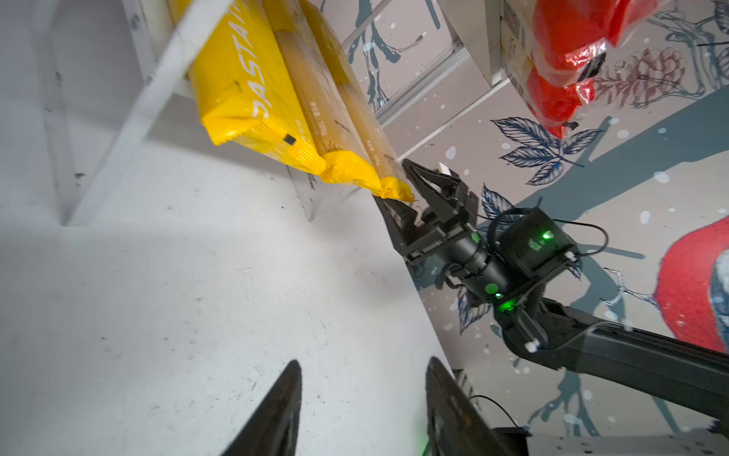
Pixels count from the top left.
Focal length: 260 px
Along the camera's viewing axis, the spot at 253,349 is 271mm out.
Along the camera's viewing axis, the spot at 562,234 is 290mm out.
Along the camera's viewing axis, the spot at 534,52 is 170mm out.
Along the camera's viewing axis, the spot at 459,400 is 72mm out.
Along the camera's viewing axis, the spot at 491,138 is 668mm out.
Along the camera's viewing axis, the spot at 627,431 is 522mm out.
